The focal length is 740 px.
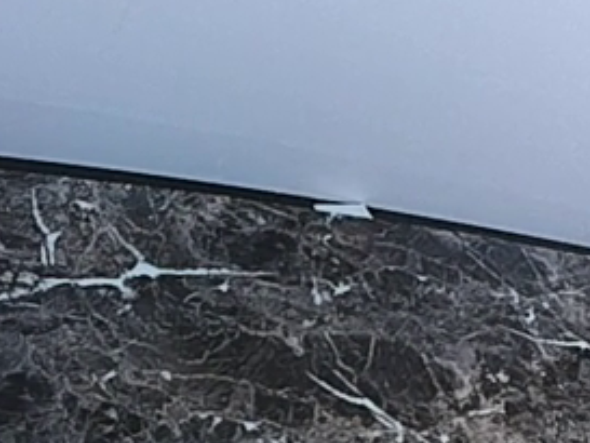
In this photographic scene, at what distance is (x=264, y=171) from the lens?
63.5cm

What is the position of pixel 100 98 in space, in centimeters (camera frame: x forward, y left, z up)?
(52.7, 14.1, 9.2)

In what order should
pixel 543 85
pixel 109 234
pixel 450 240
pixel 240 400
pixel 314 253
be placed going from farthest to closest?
pixel 450 240
pixel 543 85
pixel 314 253
pixel 109 234
pixel 240 400

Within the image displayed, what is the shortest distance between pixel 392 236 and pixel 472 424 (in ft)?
0.631

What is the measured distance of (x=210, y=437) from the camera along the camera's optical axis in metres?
0.425

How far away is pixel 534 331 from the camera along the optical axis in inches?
26.24

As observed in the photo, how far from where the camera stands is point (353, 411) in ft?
1.617

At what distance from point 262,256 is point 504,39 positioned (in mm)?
274

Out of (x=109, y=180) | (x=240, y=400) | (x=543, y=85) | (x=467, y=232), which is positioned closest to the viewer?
(x=240, y=400)

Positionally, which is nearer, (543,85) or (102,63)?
(102,63)

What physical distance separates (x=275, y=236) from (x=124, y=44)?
19.2 centimetres

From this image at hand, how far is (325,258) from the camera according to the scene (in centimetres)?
59.7

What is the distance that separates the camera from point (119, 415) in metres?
0.407

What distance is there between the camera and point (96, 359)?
1.398ft

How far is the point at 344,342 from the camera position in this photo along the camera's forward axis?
0.537 m

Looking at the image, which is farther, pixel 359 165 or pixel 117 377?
pixel 359 165

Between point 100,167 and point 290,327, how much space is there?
19.8cm

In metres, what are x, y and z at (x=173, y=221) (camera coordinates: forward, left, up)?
(0.546, 0.089, 0.000)

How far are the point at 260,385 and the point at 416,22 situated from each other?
30.0cm

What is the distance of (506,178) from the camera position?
74.1 centimetres

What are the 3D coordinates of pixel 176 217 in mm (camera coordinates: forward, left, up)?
(549, 88, 4)

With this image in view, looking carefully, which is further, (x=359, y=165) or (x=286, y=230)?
(x=359, y=165)

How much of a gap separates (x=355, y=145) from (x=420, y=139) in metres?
0.063
